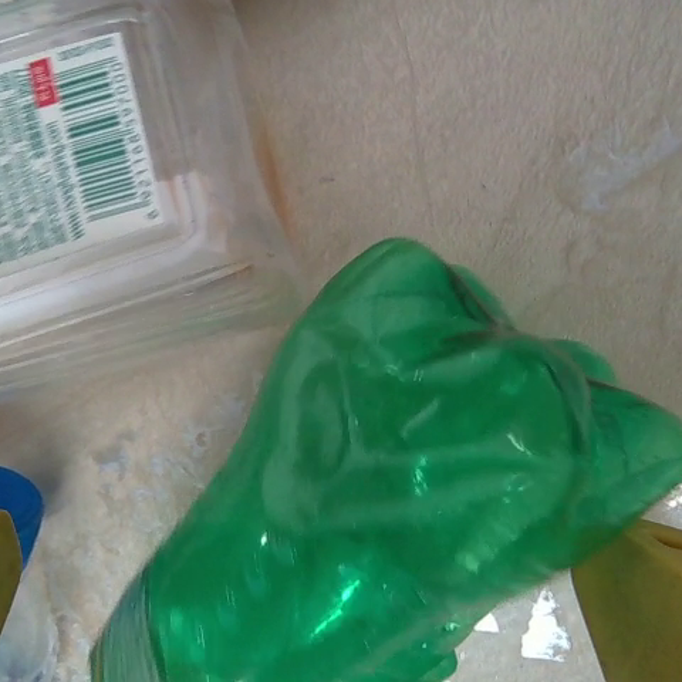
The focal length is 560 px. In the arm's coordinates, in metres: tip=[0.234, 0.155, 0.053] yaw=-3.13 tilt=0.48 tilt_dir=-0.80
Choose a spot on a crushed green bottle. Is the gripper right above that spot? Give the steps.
Crushed green bottle: pixel (458, 468)
Where the gripper would land: (296, 539)
Gap right in the picture ≈ 0.025 m
Gap up in the picture ≈ 0.019 m
Picture right, in the arm's axes = (cos(yaw), sin(yaw)) = (cos(-3.13), sin(-3.13)) = (-1.000, -0.012)
Picture up, in the arm's axes = (-sin(yaw), cos(yaw)) = (0.012, -1.000)
Move = gap right * picture right + gap up * picture up = 0.025 * (-1.000, -0.012) + 0.019 * (0.012, -1.000) = (-0.025, -0.019) m
Target = tip + move = (0.234, 0.155) + (-0.025, -0.019) = (0.209, 0.136) m
Length of the move = sqrt((-0.025)^2 + (-0.019)^2) = 0.031 m
Lined up (within 0.02 m)? 0.031 >= 0.02, so no
